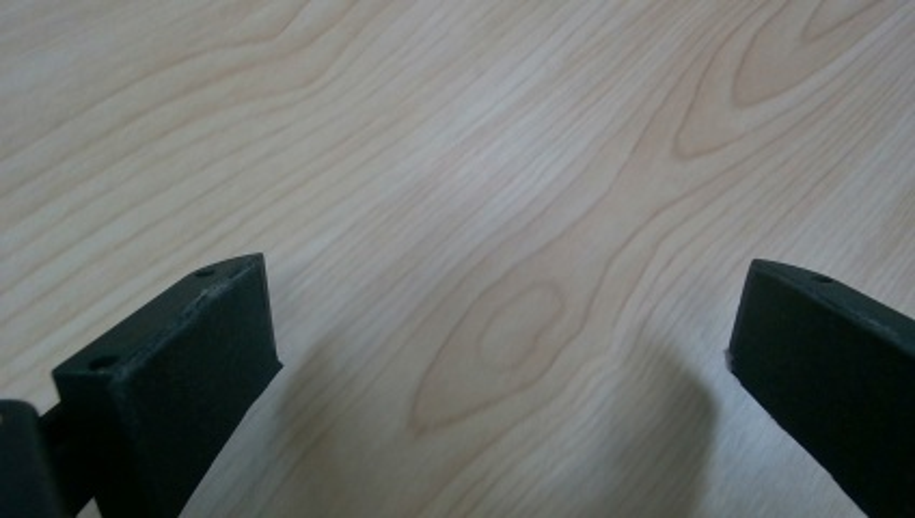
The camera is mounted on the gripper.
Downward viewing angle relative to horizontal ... 65 degrees
